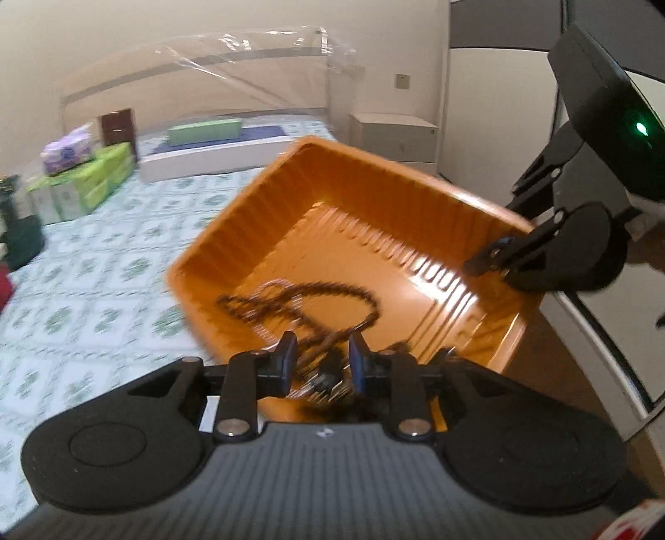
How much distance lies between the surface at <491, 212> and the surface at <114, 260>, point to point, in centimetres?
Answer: Close to 44.7 centimetres.
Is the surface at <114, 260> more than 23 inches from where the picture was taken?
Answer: no
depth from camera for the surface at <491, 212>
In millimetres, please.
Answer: The depth is 191 millimetres.
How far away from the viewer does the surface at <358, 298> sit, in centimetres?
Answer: Looks like 25.7 centimetres.
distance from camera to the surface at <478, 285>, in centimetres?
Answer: About 22.6 centimetres.
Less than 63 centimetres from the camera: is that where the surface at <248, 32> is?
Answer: no
